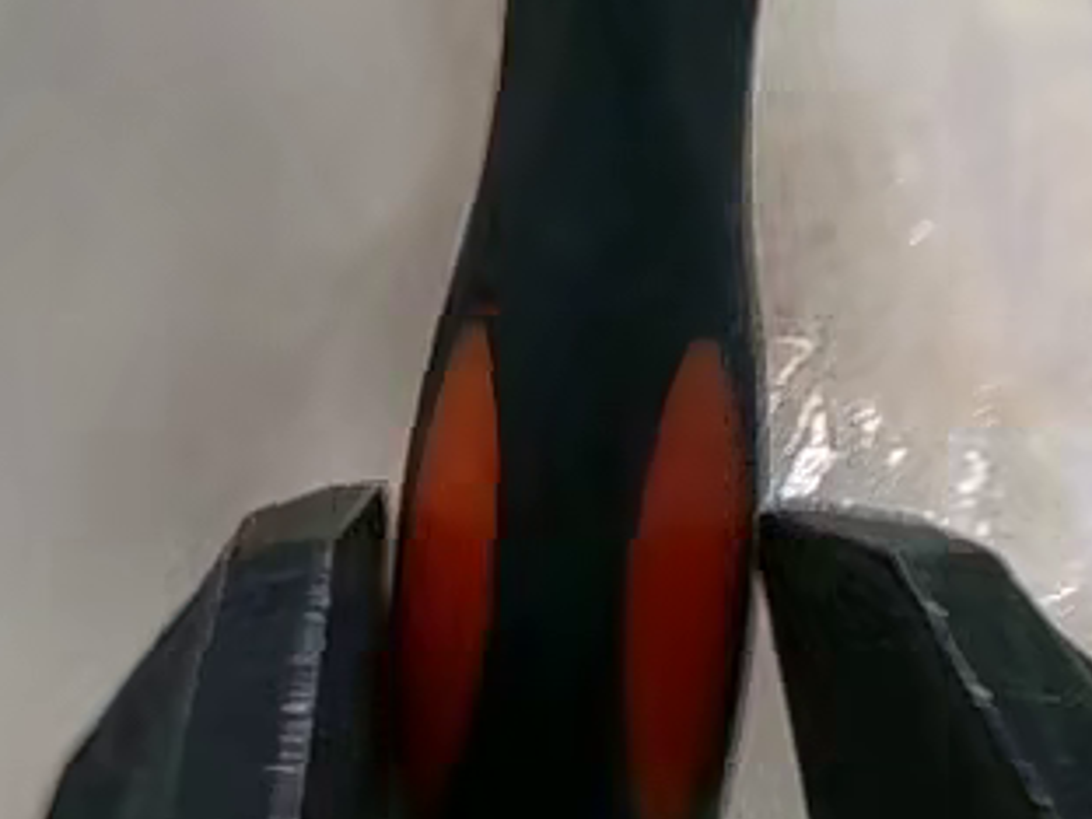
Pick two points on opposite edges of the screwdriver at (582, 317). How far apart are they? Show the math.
True size ≈ 2.2 cm
Endpoints: (444, 305), (758, 333)
Apparent size = √((758 - 444)² + (333 - 305)²) = 315 px
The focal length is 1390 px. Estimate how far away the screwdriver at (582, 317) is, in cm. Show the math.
Distance from the camera = focal length × true size / apparent size = 1390 × 2.2 / 315 = 9.7 cm
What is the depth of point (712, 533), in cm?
9.3
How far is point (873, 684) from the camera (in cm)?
8.2
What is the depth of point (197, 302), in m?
0.13
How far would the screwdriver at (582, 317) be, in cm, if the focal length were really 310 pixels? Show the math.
Distance from the camera = focal length × true size / apparent size = 310 × 2.2 / 315 = 2.2 cm
